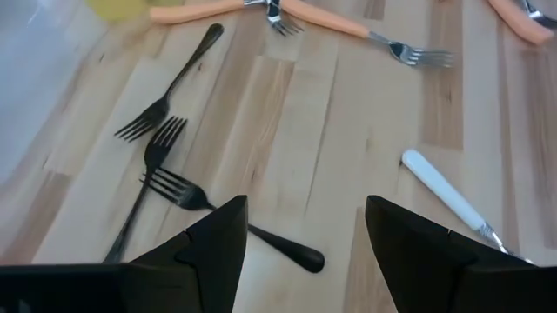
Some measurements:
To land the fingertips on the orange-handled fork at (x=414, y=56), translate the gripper 0.135 metres to the right, 0.056 metres up and 0.230 metres forward.
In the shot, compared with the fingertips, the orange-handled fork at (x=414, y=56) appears higher.
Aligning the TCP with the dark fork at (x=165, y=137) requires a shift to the left.
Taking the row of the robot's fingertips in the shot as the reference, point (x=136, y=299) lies below it.
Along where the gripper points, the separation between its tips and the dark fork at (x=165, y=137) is 0.171 metres.
